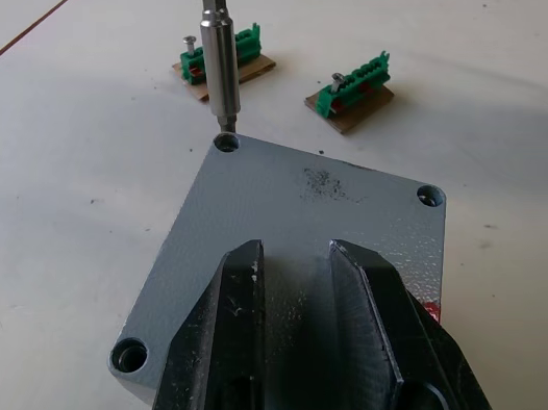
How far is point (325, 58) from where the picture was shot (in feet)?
0.788

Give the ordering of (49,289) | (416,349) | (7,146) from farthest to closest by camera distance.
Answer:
(7,146) → (49,289) → (416,349)

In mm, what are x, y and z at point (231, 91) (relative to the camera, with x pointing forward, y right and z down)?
(138, -14, -38)

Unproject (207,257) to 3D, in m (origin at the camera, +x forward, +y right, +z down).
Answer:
(0.103, -0.017, 0.013)

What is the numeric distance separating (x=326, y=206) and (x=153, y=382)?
6.3 centimetres

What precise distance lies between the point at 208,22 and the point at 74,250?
0.335ft

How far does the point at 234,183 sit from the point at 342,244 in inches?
1.40

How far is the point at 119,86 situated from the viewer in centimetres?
21.1

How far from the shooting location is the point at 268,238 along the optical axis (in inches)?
4.23

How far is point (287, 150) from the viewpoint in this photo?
125 millimetres

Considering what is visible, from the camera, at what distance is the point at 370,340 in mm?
68

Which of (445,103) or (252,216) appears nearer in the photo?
(252,216)

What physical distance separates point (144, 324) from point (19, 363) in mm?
78

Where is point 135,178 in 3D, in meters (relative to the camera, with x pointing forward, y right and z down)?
(0.182, -0.062, -0.012)

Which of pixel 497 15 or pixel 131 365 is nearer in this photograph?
pixel 131 365

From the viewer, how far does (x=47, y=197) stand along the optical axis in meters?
0.171

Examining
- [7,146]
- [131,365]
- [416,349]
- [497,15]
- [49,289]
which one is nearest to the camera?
[416,349]

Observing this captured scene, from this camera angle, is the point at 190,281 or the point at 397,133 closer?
the point at 190,281

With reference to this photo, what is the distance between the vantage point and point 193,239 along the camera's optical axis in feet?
0.346

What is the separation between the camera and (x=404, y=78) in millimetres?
237

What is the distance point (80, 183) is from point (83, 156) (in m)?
0.015

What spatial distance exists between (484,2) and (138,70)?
237mm

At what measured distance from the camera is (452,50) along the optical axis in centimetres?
25.5
